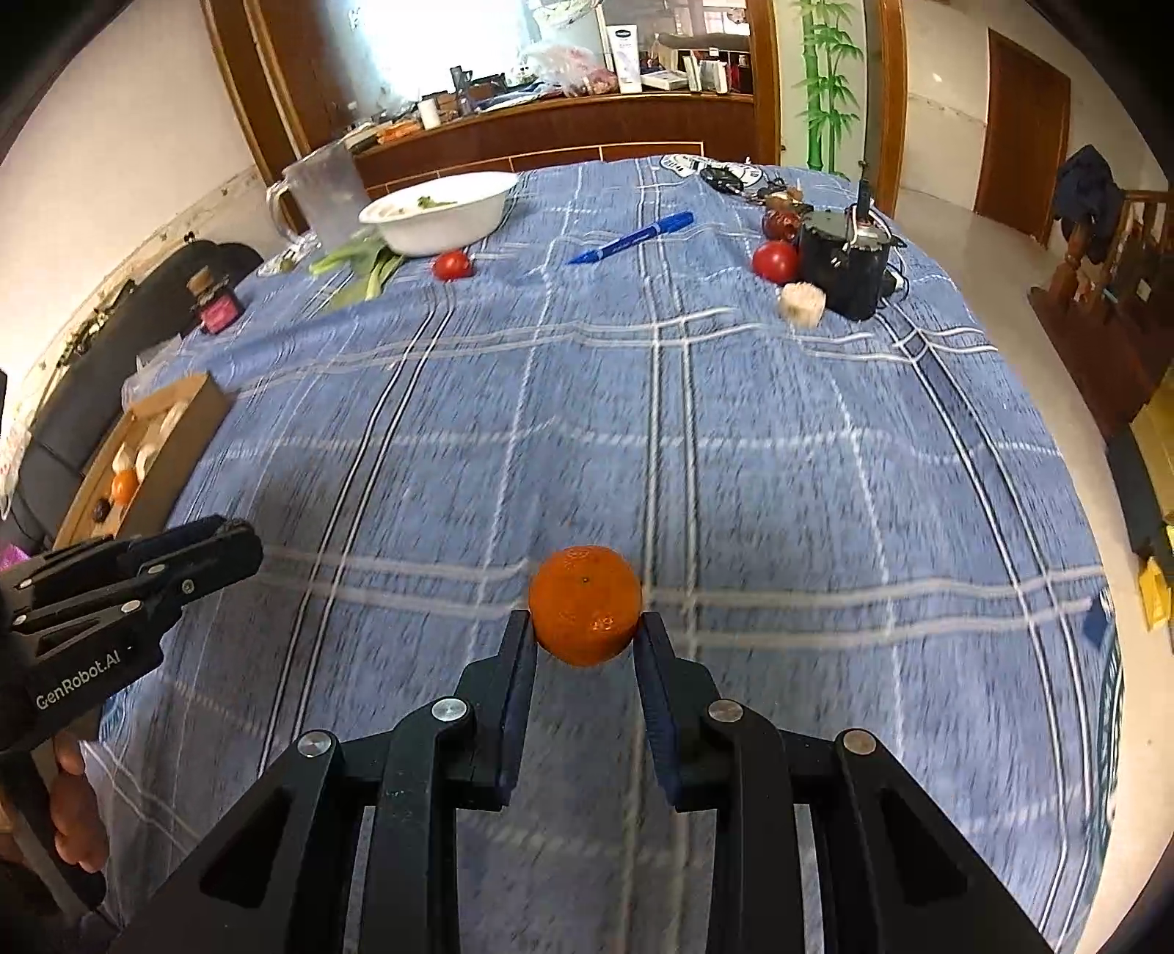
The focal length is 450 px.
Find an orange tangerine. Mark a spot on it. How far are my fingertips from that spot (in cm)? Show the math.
Where the fingertips would meet: at (583, 630), depth ≈ 12.9 cm
Orange tangerine: at (585, 606), depth ≈ 11.0 cm
Forward = object depth − fingertip depth = 11.0 − 12.9 = -1.9 cm
Right of the fingertips ≈ 0.0 cm
Down from the fingertips ≈ -1.2 cm
Straight-line distance = √(forward² + right² + down²) = √((-1.9)² + 0.0² + (-1.2)²) = 2.2 cm
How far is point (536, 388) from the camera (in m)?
0.221
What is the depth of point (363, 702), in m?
0.142
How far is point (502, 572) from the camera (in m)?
0.165
